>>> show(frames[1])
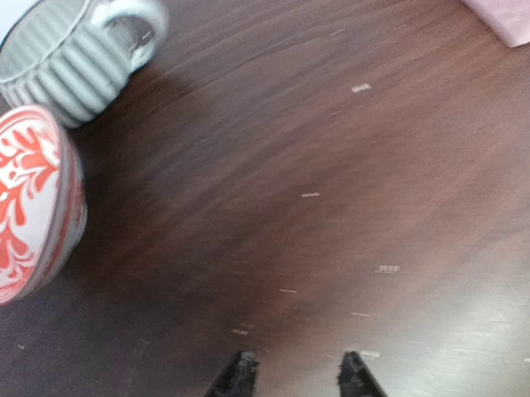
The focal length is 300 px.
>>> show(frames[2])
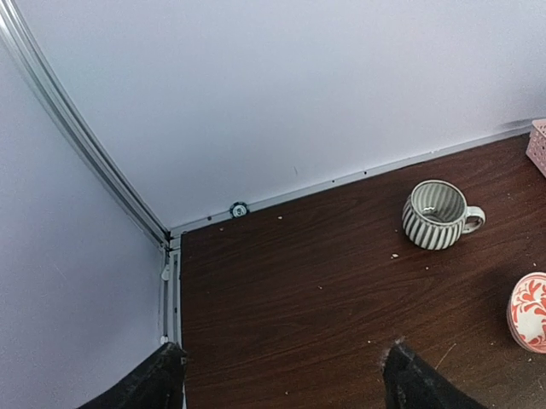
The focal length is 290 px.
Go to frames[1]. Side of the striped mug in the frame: left.
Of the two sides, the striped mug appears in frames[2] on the right.
